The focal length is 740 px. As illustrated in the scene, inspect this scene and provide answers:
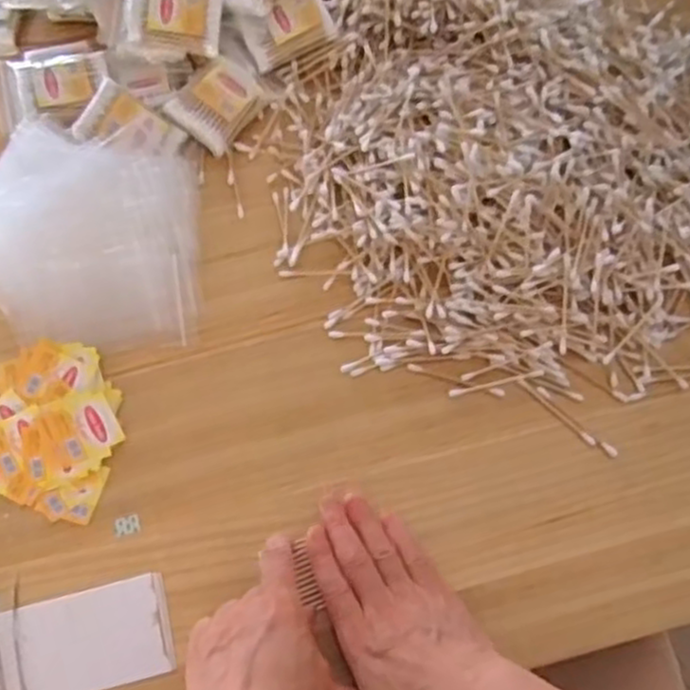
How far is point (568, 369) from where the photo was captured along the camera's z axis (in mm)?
532

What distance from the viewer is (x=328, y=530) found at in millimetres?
465

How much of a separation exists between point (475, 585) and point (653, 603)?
11.2cm

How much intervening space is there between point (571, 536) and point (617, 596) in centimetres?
4.6

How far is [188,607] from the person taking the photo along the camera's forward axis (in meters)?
0.455

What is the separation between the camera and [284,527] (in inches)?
18.93

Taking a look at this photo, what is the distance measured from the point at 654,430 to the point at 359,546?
221 mm

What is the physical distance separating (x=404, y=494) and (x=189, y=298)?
20.9 centimetres

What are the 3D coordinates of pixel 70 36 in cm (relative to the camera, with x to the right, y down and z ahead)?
(-24.0, -26.4, 67.2)

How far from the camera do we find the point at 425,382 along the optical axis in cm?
52.8

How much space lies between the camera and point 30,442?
1.592ft

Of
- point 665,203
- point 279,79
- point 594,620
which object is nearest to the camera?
point 594,620

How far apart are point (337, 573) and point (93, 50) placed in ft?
1.518

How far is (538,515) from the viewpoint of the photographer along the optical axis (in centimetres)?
48.9

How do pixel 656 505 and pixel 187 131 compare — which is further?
pixel 187 131

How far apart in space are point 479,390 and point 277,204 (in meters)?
0.216

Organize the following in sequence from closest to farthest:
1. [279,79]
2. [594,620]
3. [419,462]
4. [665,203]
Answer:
[594,620] < [419,462] < [665,203] < [279,79]

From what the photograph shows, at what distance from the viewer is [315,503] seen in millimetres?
488

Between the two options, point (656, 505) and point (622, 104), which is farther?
point (622, 104)

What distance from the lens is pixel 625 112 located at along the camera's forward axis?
591mm

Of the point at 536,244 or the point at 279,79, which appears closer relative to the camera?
the point at 536,244

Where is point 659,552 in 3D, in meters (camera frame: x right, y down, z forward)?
(0.206, 0.138, 0.482)

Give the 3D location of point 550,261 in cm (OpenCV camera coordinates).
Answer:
(14.3, -5.6, 53.5)
